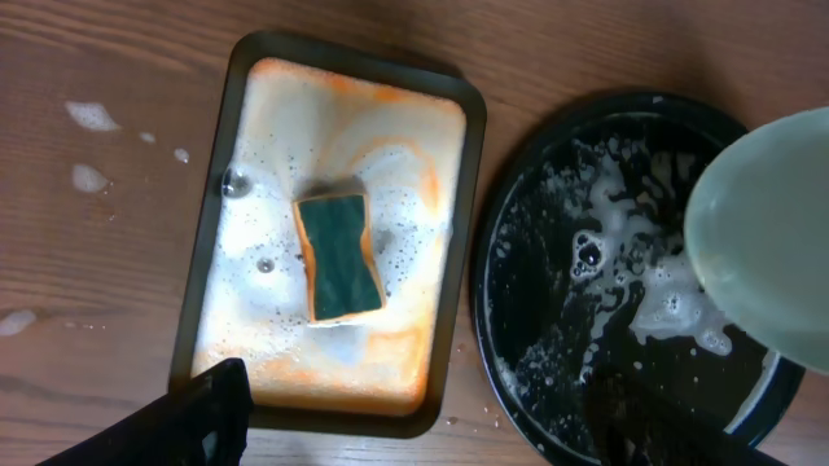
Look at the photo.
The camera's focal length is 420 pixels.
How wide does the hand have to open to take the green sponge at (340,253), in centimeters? 5 centimeters
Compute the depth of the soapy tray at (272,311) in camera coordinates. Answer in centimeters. 31 centimeters
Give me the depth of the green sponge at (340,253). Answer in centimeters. 30 centimeters
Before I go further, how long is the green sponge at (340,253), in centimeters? 9 centimeters
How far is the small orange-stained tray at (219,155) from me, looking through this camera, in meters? 0.31 meters
